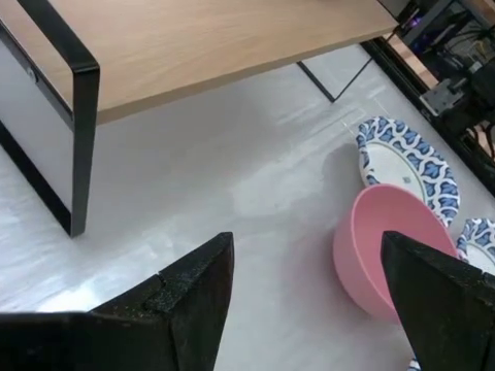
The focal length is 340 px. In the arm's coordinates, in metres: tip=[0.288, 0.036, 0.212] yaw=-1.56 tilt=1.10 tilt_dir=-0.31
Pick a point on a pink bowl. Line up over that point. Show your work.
Pink bowl: pixel (388, 209)
Spot straight below the gripper: (147, 360)
Error right in the picture: about 0.220 m
Error up in the picture: about 0.171 m
Picture right, in the arm's axes = (cos(yaw), sin(yaw)) = (cos(-1.56), sin(-1.56)) = (0.011, -1.000)
Picture up, in the arm's axes = (-sin(yaw), cos(yaw)) = (1.000, 0.011)
Move = error right * picture right + error up * picture up = 0.220 * (0.011, -1.000) + 0.171 * (1.000, 0.011) = (0.173, -0.218) m
New position = tip + move = (0.288, 0.036) + (0.173, -0.218) = (0.461, -0.182) m
Distance to move = sqrt(0.173^2 + (-0.218)^2) = 0.278 m
Lined up before moving (within 0.02 m)? 0.278 >= 0.02, so no
